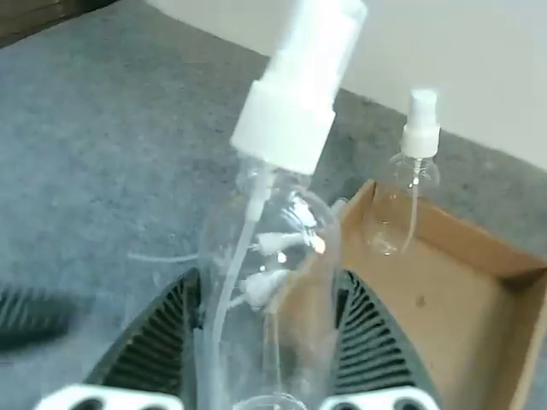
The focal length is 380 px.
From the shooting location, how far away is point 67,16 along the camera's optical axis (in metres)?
0.635

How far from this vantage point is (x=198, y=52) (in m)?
0.532

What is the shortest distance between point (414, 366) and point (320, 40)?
0.275 ft

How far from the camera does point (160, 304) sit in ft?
0.333

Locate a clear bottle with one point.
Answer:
(282, 239)

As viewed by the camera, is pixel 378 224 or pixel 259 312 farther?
pixel 378 224

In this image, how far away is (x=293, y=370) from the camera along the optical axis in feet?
0.424

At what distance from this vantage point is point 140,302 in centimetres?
30.5

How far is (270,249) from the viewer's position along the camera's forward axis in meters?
0.121

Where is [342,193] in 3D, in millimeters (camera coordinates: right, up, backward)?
(57, 11, -374)

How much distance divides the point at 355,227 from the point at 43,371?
26.3 cm

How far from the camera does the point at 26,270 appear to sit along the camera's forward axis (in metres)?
0.323

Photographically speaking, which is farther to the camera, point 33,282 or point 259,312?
point 33,282

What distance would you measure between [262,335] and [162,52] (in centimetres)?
50.2

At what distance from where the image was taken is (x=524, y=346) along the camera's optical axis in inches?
9.93

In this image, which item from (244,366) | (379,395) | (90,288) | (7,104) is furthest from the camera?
(7,104)

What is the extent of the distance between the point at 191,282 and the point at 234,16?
1.621 feet

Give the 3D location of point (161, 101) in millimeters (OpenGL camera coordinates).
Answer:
(-145, 125, -463)
